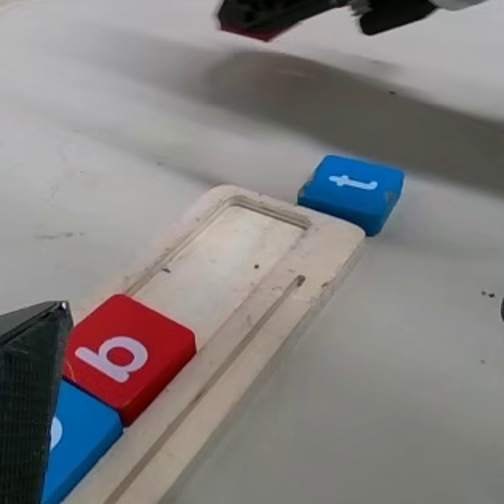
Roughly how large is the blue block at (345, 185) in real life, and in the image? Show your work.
Physical size ≈ 3.2 cm
Edge pixels: (315, 171), (394, 207)
Size in the image = √((394 - 315)² + (207 - 171)²) = 87 px
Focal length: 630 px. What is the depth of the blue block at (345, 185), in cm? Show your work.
Depth = focal length × physical size / size in the image = 630 × 3.2 / 87 = 23.2 cm
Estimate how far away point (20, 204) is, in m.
0.242
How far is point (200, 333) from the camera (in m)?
0.184
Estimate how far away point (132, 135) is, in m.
0.277
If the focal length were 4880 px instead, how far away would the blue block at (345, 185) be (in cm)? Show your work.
Depth = focal length × physical size / size in the image = 4880 × 3.2 / 87 = 179.5 cm
